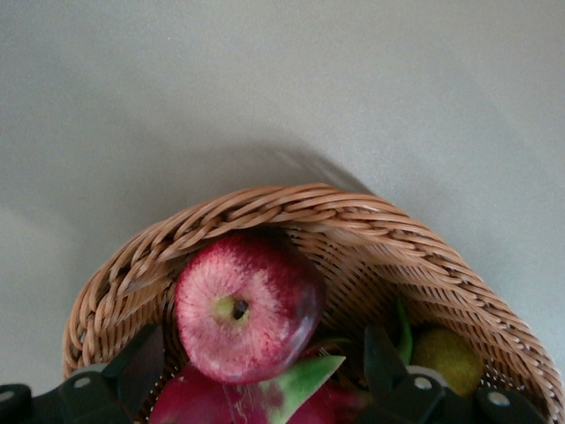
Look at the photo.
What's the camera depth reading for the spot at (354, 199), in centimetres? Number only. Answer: 16.4
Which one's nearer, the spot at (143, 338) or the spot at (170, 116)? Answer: spot at (143, 338)
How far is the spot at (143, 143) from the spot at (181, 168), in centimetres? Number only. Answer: 2.6
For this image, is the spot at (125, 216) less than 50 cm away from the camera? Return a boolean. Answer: True
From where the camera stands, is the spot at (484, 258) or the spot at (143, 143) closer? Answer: spot at (143, 143)
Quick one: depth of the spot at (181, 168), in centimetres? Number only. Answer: 21.3
